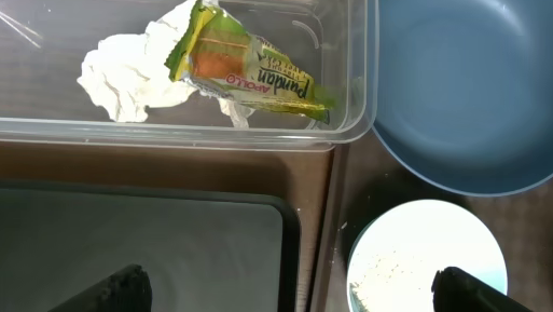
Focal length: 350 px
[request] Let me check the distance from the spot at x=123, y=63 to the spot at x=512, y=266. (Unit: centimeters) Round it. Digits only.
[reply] 36
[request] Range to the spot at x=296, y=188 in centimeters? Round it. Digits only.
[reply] 29
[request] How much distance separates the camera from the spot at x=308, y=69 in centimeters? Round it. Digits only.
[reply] 30
